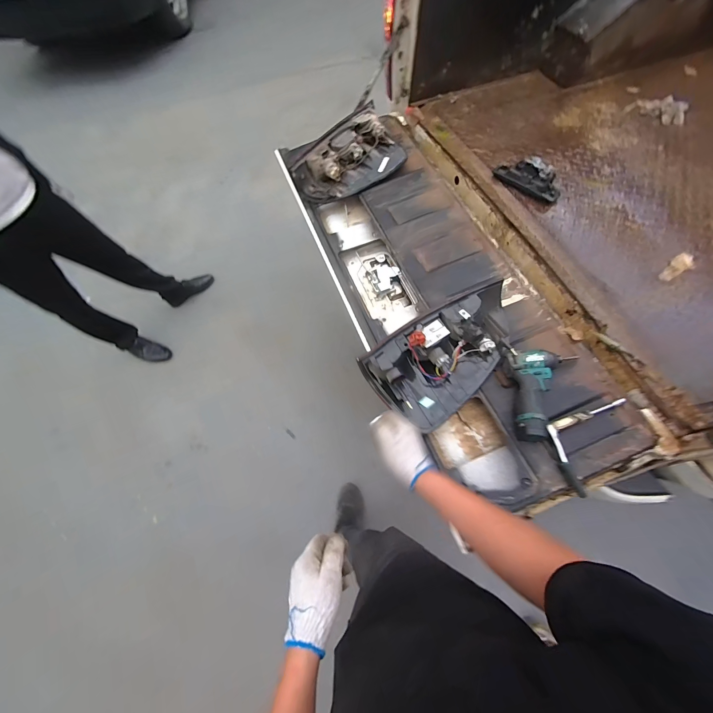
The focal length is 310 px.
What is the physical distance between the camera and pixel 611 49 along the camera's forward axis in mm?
1139

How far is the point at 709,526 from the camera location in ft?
4.10

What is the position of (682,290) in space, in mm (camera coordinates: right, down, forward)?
(841, -170, 811)

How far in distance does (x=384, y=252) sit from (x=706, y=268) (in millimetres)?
871

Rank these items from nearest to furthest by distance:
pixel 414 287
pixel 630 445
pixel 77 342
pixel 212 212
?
pixel 630 445 → pixel 414 287 → pixel 77 342 → pixel 212 212

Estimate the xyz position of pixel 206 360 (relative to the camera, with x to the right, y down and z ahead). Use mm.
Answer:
(-812, 23, 1697)

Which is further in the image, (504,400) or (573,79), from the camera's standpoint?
(573,79)

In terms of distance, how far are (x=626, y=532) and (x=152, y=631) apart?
6.630 feet

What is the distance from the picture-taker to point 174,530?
1.33 metres

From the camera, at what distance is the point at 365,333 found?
83.7cm

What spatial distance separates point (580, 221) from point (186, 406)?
164.2 centimetres

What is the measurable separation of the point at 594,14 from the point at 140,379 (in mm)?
2397

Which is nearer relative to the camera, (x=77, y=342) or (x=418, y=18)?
(x=418, y=18)

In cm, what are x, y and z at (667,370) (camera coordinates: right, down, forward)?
(76.0, 3.3, 76.6)

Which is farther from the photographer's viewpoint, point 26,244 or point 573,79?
point 573,79

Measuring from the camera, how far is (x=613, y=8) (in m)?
1.07

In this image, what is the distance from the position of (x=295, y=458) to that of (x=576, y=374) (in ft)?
3.76

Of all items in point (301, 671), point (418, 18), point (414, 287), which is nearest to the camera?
point (301, 671)

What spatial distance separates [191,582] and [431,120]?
204.7 cm

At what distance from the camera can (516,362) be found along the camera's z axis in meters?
0.72

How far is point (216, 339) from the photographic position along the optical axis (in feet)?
5.89

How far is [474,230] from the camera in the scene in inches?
37.87

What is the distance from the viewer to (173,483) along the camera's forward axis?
1372 millimetres
